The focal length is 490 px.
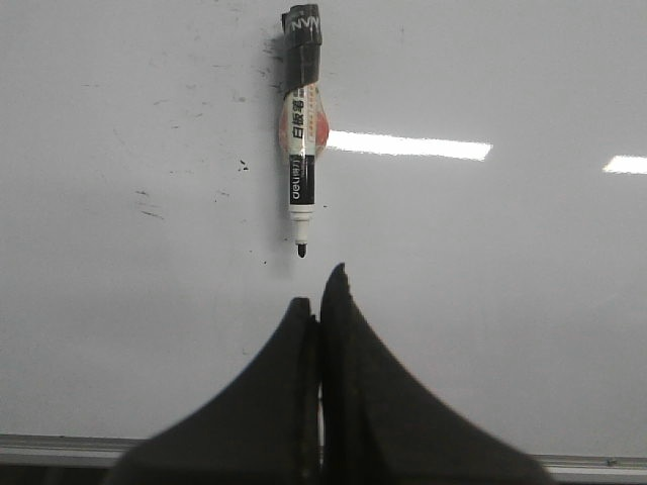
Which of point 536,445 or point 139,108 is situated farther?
point 536,445

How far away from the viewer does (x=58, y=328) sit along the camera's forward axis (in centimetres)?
29.7

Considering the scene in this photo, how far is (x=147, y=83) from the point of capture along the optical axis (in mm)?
288

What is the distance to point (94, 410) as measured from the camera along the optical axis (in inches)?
11.94

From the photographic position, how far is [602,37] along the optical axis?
0.302 metres

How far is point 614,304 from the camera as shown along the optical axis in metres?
0.322

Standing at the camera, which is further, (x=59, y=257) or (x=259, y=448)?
(x=59, y=257)

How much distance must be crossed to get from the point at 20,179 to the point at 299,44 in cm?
17.8

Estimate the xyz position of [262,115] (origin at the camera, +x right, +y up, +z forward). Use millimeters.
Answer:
(-37, 62, 294)

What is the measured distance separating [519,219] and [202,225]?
7.68 inches

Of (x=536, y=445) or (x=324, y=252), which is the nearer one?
(x=324, y=252)

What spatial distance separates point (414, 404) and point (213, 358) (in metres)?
0.252

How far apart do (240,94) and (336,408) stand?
0.770 ft

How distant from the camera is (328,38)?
0.960 feet

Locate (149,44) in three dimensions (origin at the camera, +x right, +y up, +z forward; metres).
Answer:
(-0.100, 0.100, 0.285)

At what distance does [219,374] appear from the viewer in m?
0.306

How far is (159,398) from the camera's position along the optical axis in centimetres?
30.5

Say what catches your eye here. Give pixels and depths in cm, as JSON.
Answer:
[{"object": "black-and-white marker", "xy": [301, 131], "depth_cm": 27.1}]
